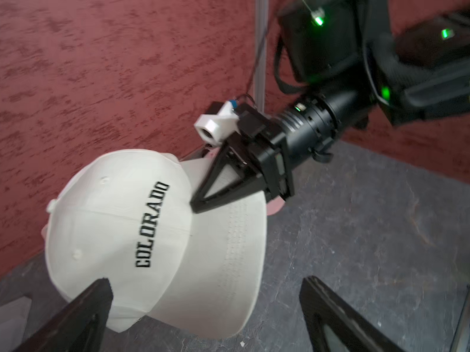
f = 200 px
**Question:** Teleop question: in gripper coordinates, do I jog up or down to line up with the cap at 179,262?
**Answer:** down

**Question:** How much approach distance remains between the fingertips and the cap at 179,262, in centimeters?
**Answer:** 7.8

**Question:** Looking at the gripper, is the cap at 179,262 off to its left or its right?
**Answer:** left

